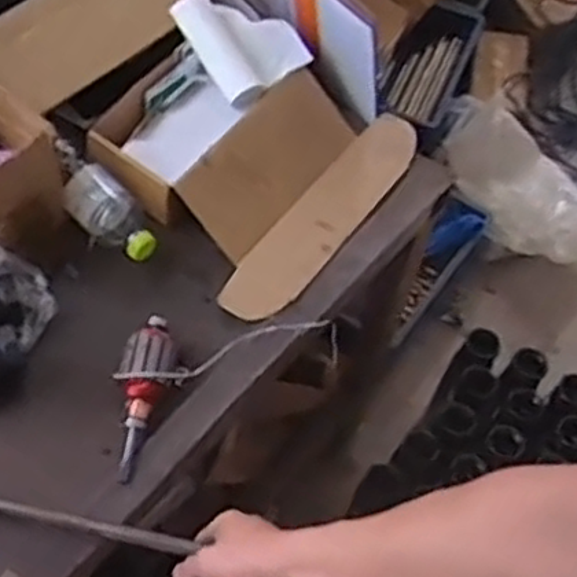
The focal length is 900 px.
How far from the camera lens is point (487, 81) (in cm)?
243.0

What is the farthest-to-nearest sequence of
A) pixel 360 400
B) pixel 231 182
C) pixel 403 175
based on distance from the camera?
pixel 360 400 → pixel 403 175 → pixel 231 182

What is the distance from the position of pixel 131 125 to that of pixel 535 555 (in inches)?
30.98

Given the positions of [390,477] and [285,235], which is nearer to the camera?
[285,235]

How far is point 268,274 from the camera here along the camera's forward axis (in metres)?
1.032

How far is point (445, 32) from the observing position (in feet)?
7.983

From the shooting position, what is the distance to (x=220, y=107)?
1096mm

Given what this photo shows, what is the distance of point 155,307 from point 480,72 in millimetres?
1689

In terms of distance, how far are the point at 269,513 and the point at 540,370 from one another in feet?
1.738

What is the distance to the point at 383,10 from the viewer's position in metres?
2.106

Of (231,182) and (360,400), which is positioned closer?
(231,182)

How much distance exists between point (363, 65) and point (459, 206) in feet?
2.815

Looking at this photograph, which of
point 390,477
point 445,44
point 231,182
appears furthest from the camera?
point 445,44

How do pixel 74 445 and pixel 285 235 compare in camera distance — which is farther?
pixel 285 235

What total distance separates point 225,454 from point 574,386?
1.861ft

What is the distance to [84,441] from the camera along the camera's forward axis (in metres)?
0.904

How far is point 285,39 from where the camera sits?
1.135 meters

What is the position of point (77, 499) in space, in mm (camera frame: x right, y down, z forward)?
(-204, 204, 848)

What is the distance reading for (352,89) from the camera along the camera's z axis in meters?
1.180

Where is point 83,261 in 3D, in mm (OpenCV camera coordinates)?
(-231, -30, 1007)

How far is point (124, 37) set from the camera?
1.096 m

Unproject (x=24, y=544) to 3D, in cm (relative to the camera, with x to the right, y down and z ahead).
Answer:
(-25.2, 24.4, 82.9)

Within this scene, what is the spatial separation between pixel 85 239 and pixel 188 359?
0.189 m
